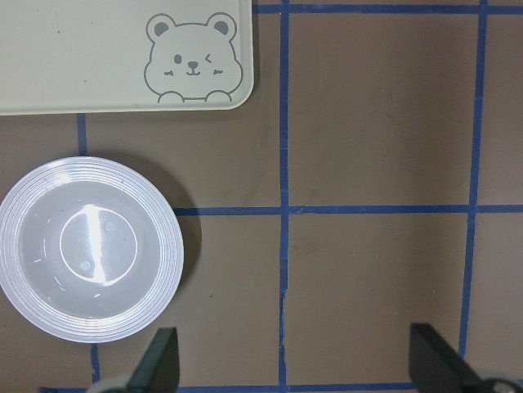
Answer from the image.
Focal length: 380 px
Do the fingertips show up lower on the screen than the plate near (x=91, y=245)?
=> yes
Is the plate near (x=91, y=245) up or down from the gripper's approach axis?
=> down
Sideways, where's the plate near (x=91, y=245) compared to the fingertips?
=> 22.4 cm to the left
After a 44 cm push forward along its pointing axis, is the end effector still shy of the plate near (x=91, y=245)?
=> no
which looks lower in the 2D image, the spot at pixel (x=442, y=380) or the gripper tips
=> the spot at pixel (x=442, y=380)
